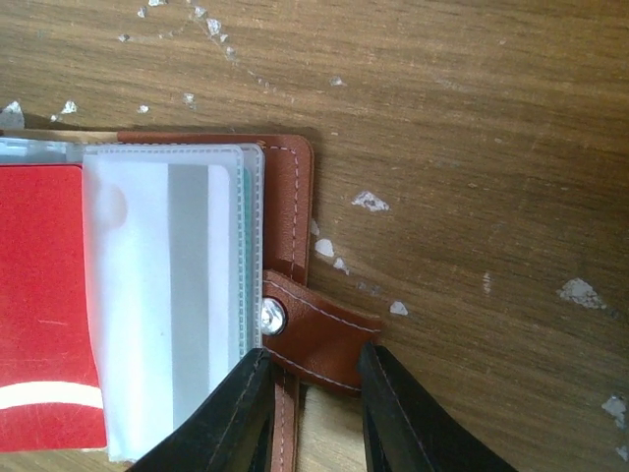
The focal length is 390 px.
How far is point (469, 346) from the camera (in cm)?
8.9
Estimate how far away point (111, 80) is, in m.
0.111
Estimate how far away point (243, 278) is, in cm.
9.6
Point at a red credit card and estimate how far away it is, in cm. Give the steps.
Pixel: (51, 403)
Edges: (53, 165), (53, 448)
Apparent size = 448 - 165 = 283 px
Actual size ≈ 8.6 cm
Depth = focal length * actual size / apparent size = 390 * 8.6 / 283 = 11.9 cm
